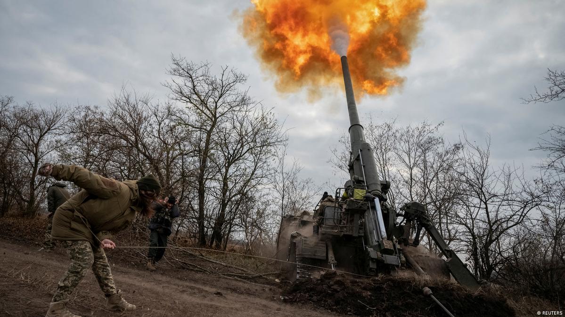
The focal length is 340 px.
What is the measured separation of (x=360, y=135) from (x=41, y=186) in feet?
55.5

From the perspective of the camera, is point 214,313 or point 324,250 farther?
point 324,250

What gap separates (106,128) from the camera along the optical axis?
1342 centimetres

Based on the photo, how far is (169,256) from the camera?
9.58m

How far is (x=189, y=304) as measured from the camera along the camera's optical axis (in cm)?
549

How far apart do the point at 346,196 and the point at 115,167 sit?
920 centimetres

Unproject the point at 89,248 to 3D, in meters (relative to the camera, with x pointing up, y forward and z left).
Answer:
(-1.07, 3.98, 2.29)

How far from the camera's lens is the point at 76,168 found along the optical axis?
144 inches

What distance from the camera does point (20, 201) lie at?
17.0 m

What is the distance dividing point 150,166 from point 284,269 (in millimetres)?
6844

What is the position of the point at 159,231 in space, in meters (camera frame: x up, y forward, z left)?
(-1.89, 8.66, 3.17)

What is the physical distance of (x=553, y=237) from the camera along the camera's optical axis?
996cm

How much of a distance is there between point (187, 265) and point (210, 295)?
301 centimetres

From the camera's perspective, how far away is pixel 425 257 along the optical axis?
9359 mm

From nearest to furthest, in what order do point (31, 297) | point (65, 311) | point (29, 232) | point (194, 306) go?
point (65, 311), point (31, 297), point (194, 306), point (29, 232)

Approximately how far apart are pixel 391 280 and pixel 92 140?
12.2 meters

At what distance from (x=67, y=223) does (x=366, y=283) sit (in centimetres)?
565

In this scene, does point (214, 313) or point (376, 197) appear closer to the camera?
point (214, 313)

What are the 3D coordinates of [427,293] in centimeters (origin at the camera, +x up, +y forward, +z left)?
(-261, 646, -279)

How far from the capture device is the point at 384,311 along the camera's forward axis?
6359 millimetres

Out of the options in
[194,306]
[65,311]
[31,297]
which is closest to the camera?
[65,311]

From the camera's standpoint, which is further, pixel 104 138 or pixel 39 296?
pixel 104 138

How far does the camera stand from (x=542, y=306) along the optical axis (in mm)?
7867
